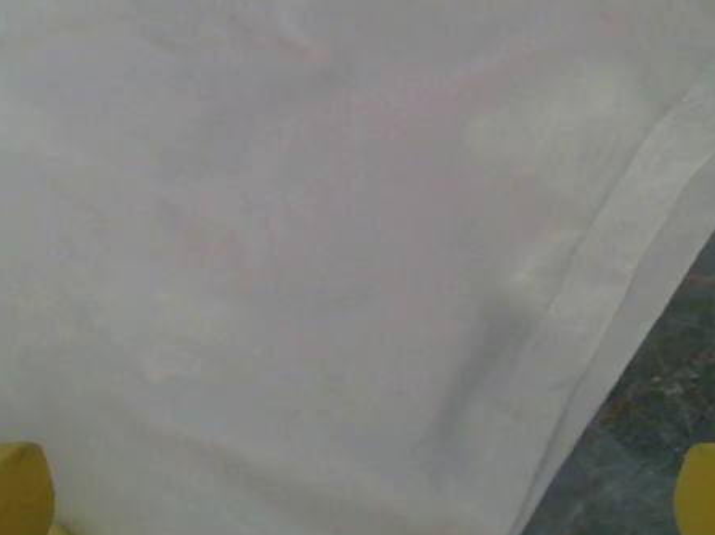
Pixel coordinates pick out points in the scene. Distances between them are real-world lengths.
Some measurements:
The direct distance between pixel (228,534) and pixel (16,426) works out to 5 inches.
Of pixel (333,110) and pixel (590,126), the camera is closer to pixel (590,126).
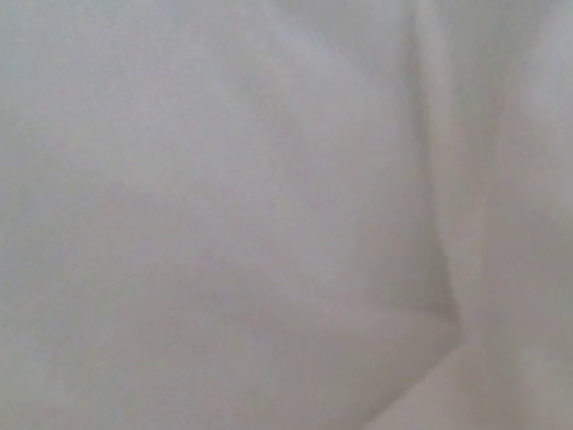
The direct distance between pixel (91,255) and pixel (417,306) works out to 3 inches.
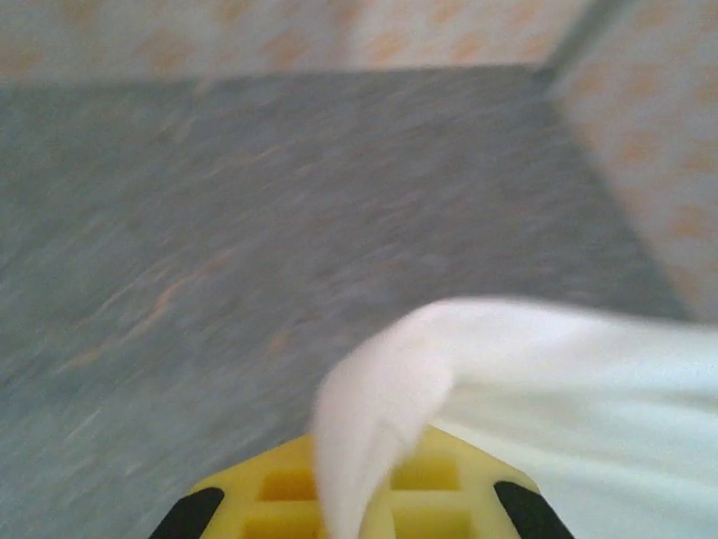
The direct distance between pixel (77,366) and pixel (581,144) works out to 29 inches.
